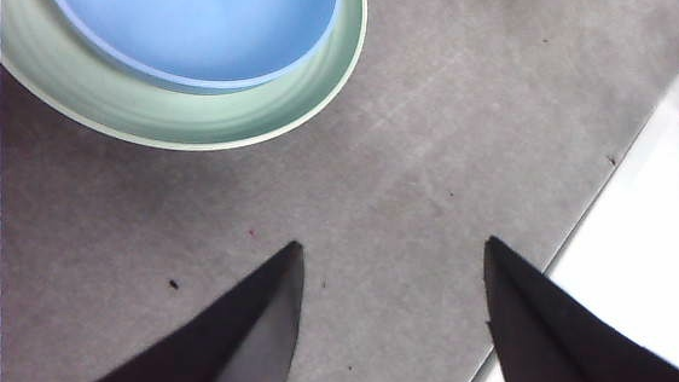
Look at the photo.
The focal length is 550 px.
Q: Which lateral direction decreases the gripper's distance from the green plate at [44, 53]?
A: left
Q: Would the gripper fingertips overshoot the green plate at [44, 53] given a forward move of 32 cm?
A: yes
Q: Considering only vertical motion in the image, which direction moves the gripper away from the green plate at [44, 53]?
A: down
